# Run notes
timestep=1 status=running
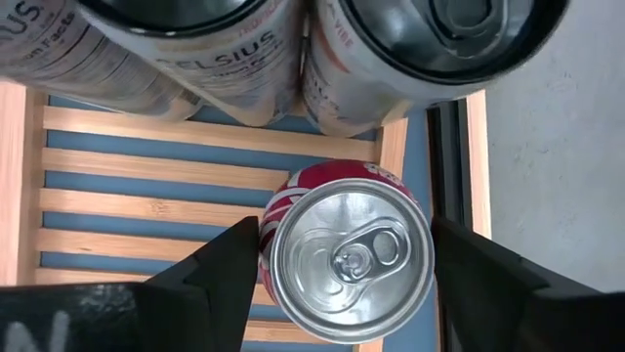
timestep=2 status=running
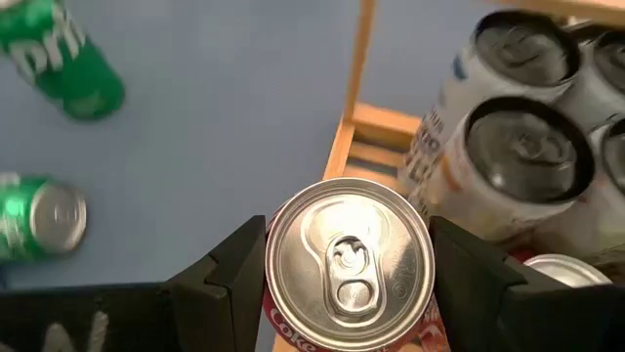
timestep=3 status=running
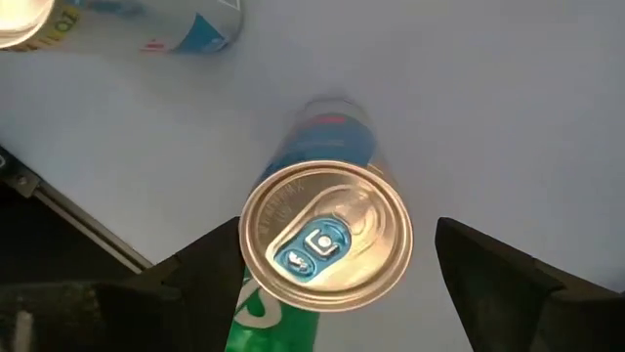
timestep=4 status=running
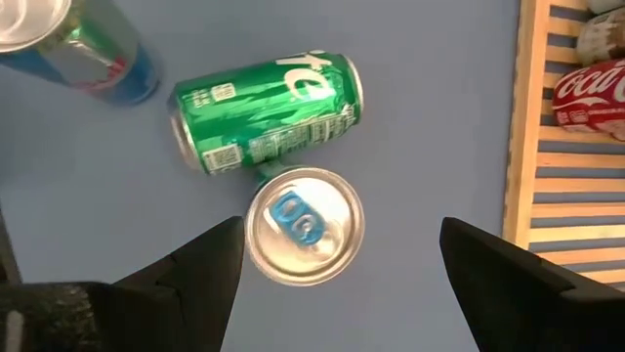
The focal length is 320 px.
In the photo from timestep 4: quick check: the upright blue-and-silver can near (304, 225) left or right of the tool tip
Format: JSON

{"estimate": "left"}

